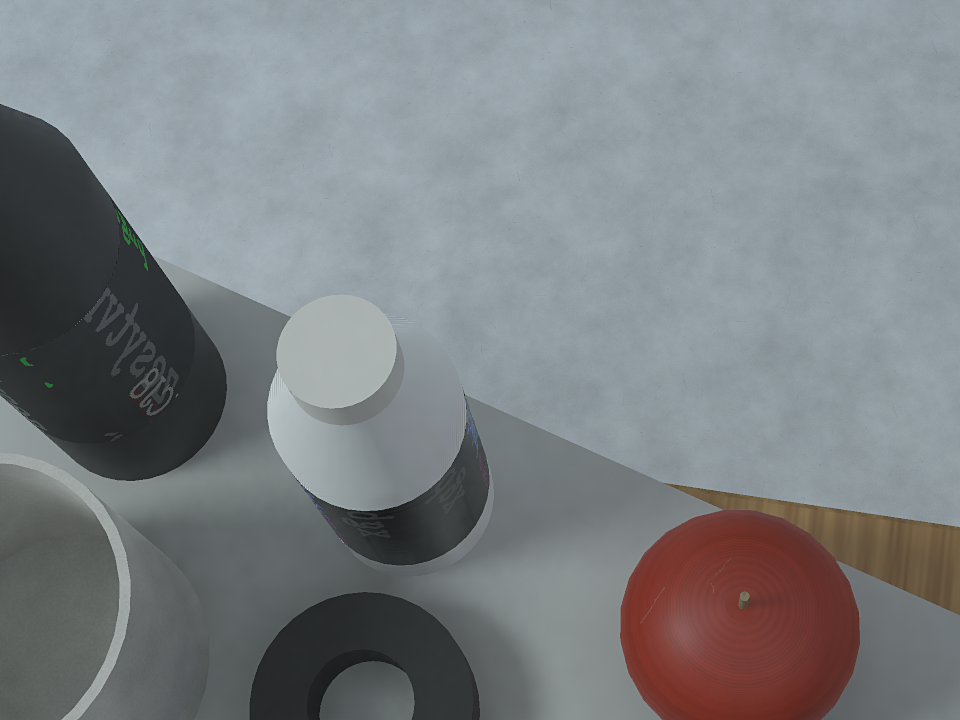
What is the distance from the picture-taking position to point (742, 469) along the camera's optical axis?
4.586 feet

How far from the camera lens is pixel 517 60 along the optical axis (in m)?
1.56

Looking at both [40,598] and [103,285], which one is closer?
[103,285]

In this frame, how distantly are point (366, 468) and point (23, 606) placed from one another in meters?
0.16

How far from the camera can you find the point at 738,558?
446 millimetres

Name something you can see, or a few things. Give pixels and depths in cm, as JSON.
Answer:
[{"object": "bottle", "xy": [380, 435], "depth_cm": 41.9}]

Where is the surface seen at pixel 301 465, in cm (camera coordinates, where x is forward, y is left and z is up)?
(43.3, 4.7, -2.8)

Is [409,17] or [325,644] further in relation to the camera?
[409,17]

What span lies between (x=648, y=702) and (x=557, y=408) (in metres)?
0.97

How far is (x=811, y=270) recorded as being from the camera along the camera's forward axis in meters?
1.46

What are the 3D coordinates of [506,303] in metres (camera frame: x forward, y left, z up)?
(1.475, -0.024, 0.051)

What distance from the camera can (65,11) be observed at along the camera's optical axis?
5.370ft

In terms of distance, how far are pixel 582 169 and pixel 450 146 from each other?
126mm

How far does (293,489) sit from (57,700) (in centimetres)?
9.7

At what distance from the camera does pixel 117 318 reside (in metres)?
0.45

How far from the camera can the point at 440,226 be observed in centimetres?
150.9

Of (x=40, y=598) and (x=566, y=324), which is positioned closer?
(x=40, y=598)

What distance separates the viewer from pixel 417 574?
0.51 metres
